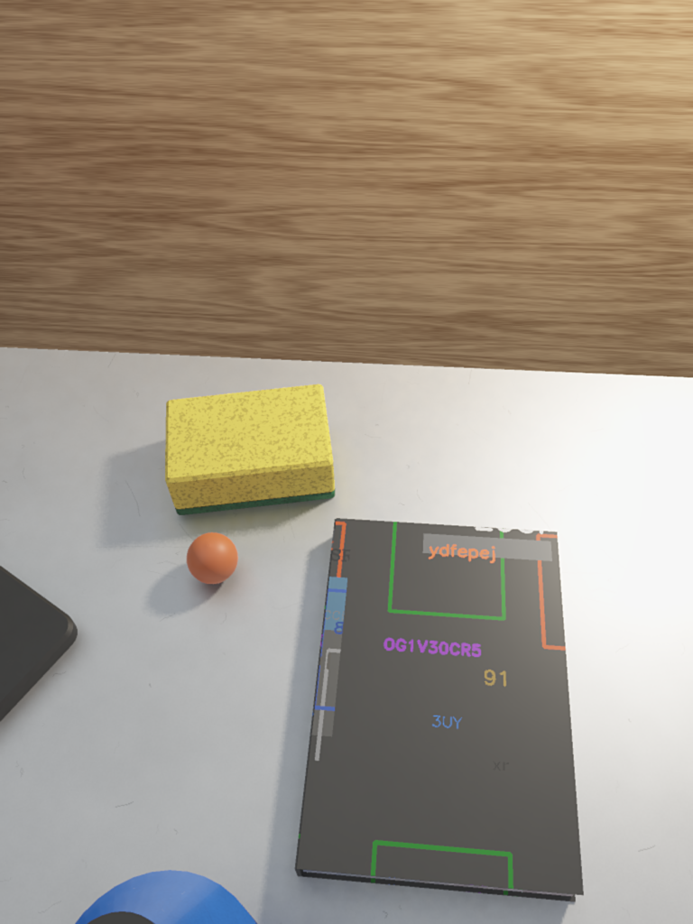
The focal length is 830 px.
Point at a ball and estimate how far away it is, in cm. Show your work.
Pixel: (212, 558)
Edge pixels: (186, 558), (237, 558)
Size in the image = 237 - 186 = 51 px
True size ~ 2.7 cm
Depth = focal length * true size / size in the image = 830 * 2.7 / 51 = 43.9 cm
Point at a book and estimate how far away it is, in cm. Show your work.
Pixel: (442, 715)
Edge pixels: (315, 693), (570, 717)
Size in the image = sqrt((570 - 315)**2 + (717 - 693)**2) = 256 px
True size ~ 12.2 cm
Depth = focal length * true size / size in the image = 830 * 12.2 / 256 = 39.6 cm
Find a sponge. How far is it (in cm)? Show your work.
Pixel: (248, 449)
Edge pixels: (165, 458), (329, 440)
Size in the image = sqrt((329 - 165)**2 + (458 - 440)**2) = 165 px
True size ~ 9.3 cm
Depth = focal length * true size / size in the image = 830 * 9.3 / 165 = 46.8 cm
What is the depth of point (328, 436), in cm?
47.3
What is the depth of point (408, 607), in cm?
42.6
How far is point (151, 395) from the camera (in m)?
0.54
